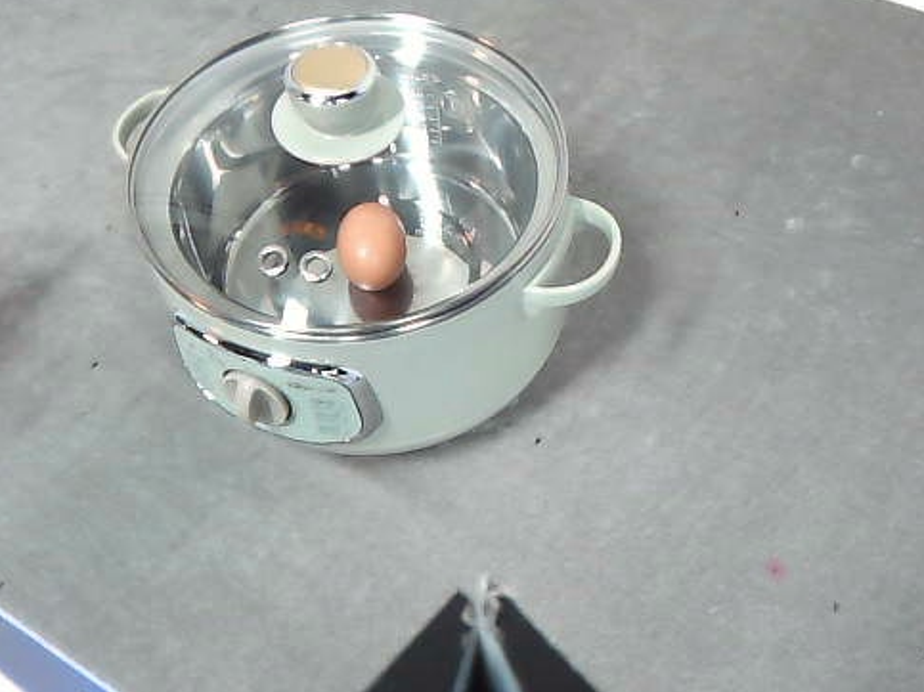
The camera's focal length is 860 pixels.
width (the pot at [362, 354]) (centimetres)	23.7
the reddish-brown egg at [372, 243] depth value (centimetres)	49.6
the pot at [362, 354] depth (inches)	16.8
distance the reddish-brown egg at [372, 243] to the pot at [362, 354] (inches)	3.9
